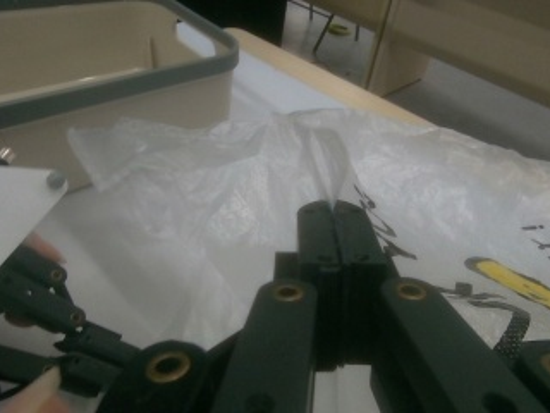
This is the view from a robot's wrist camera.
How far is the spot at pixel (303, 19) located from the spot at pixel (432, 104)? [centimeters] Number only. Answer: 122.7
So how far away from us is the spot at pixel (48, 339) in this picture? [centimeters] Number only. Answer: 22.3
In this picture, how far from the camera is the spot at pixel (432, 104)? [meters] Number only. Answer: 1.961
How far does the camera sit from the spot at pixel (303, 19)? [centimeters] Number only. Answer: 265.5
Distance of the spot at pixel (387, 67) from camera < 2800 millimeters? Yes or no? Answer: yes
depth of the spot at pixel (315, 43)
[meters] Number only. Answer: 2.364
